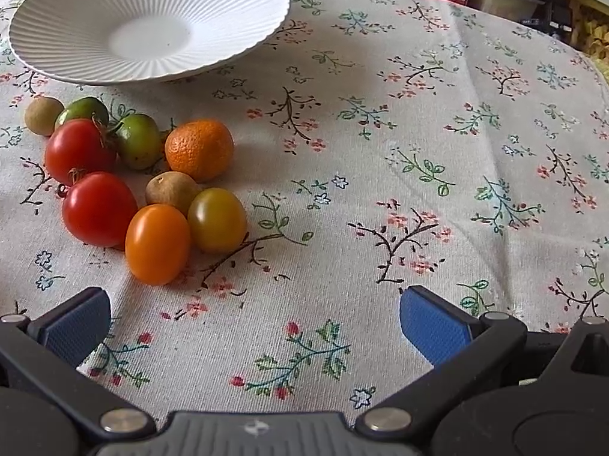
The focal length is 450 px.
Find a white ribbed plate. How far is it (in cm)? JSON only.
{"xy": [166, 12], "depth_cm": 35.6}
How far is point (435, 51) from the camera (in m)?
0.355
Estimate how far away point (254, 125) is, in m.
0.278
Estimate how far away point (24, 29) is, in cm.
28.6
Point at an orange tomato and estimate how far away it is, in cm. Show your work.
Location: (160, 234)
Opposite edges: (157, 204), (157, 285)
Span in pixels = 285 - 204 = 81 px
True span: about 3.7 cm
Distance from the camera = focal length * true span / span in pixels = 450 * 3.7 / 81 = 20.6 cm
